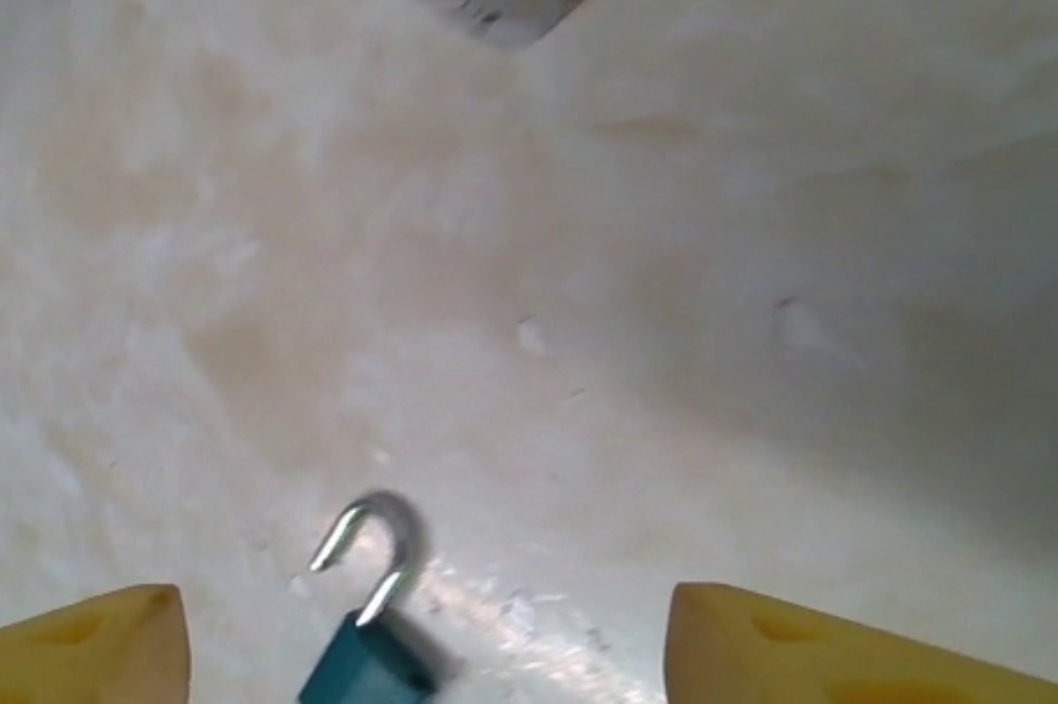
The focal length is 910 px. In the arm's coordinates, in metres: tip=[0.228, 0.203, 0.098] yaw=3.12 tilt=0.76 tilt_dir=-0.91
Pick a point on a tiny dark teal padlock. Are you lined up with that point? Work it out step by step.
Tiny dark teal padlock: at (363, 679)
Going straight down, the gripper lands at: (665, 521)
Error right in the picture ≈ -0.060 m
Error up in the picture ≈ -0.035 m
Picture right, in the arm's axes = (cos(yaw), sin(yaw)) = (cos(3.12), sin(3.12)) = (-1.000, 0.022)
Picture up, in the arm's axes = (-sin(yaw), cos(yaw)) = (-0.022, -1.000)
Move = error right × picture right + error up × picture up = -0.060 × (-1.000, 0.022) + (-0.035) × (-0.022, -1.000) = (0.061, 0.034) m
New position = tip + move = (0.228, 0.203) + (0.061, 0.034) = (0.289, 0.237) m
Distance to move = √(0.061² + 0.034²) = 0.070 m
Lined up (within 0.02 m)? 0.070 ≥ 0.02, so no
